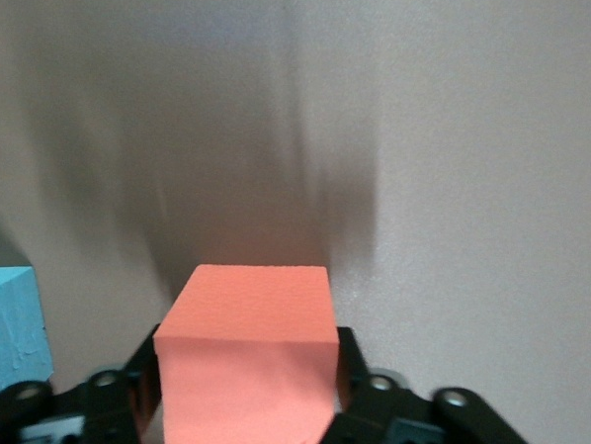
I want to know the distance between the gripper fingertips and the orange block at column 250, row 315.
Answer: ~0.039 m.
